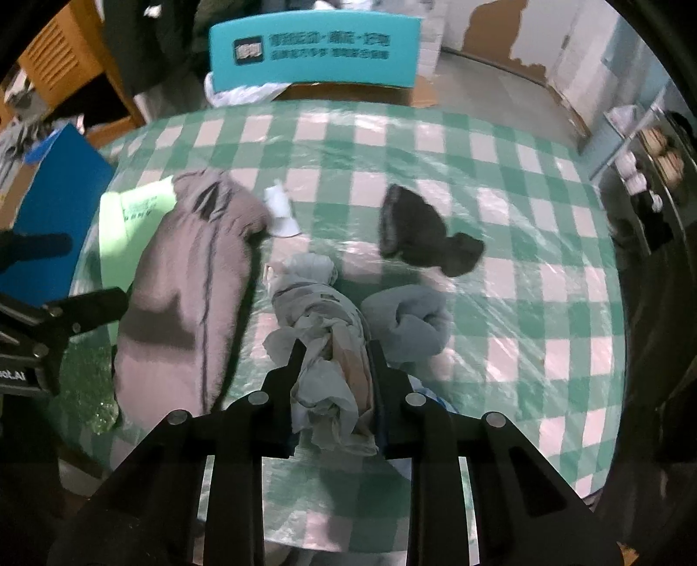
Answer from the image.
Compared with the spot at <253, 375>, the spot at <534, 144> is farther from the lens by 0.039 meters.
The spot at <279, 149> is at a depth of 0.239 meters.
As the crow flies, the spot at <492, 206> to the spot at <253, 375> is 0.251 meters.
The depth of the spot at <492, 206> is 0.215 meters.
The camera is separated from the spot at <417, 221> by 0.180 meters.
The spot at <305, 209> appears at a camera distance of 0.225 meters.
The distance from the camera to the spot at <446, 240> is 0.179 meters.
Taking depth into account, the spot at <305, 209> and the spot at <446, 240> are 0.119 meters apart.
